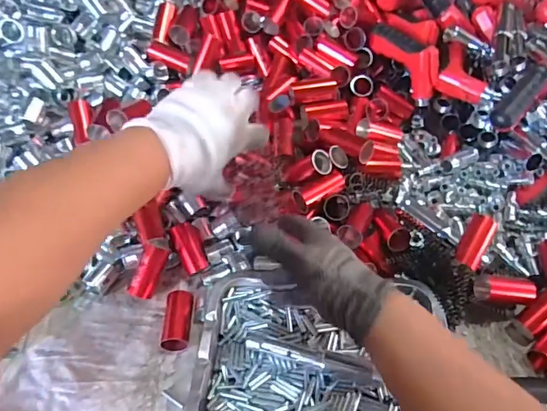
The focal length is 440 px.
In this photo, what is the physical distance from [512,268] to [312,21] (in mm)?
472

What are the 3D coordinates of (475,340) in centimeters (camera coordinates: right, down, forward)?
(22.9, 15.3, 47.8)

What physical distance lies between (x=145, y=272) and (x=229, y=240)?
104mm

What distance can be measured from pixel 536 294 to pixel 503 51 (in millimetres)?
360

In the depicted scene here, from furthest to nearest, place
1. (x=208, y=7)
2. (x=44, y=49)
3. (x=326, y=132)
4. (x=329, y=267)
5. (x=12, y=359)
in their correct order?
(x=208, y=7), (x=44, y=49), (x=326, y=132), (x=12, y=359), (x=329, y=267)

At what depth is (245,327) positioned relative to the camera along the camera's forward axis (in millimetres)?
479

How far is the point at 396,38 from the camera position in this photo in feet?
2.143

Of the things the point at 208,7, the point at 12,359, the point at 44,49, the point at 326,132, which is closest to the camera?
the point at 12,359

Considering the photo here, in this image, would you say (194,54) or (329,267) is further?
(194,54)

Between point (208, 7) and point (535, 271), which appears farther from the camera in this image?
point (208, 7)

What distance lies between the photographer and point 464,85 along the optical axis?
24.85 inches

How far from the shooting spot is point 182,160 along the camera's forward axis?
16.31 inches

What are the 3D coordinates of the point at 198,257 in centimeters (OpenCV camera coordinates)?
(-8.9, 6.3, 53.6)

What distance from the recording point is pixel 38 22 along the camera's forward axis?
0.661 m

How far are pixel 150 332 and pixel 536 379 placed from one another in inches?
16.72

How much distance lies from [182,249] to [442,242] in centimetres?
30.7

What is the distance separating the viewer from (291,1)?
0.721 m

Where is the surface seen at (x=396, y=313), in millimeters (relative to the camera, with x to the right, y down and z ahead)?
(94, 82, 325)

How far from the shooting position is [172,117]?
16.39 inches

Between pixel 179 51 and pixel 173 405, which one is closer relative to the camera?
pixel 173 405

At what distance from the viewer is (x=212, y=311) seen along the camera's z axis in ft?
1.576

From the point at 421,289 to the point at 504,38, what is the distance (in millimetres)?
409

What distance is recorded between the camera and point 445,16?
672 millimetres
